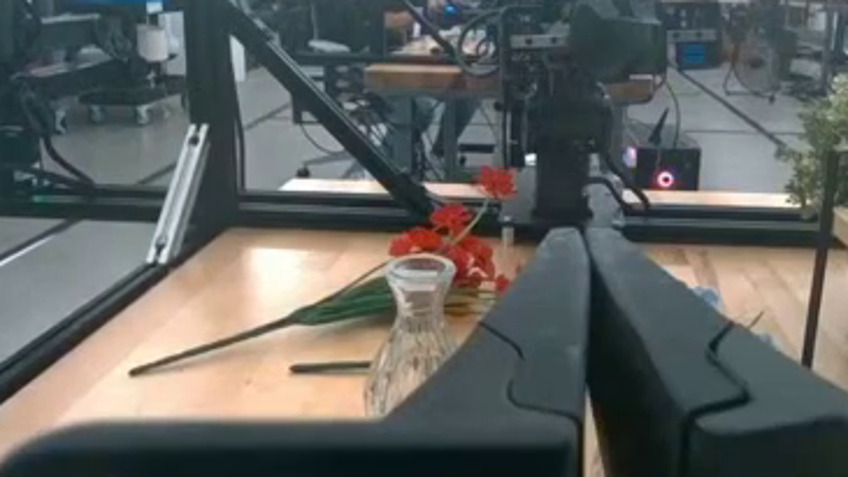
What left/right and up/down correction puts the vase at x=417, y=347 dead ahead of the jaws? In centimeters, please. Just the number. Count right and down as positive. (-6.4, 18.5)
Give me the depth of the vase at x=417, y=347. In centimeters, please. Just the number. 39.8
